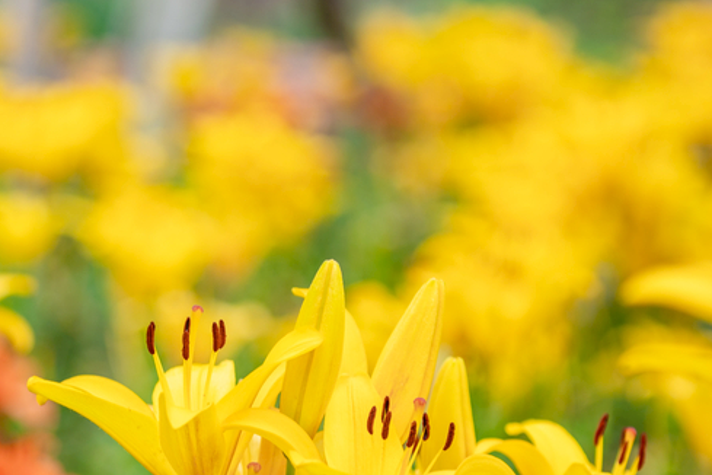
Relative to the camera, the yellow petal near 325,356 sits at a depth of 608 millimeters.
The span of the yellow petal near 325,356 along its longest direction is 89 millimeters.
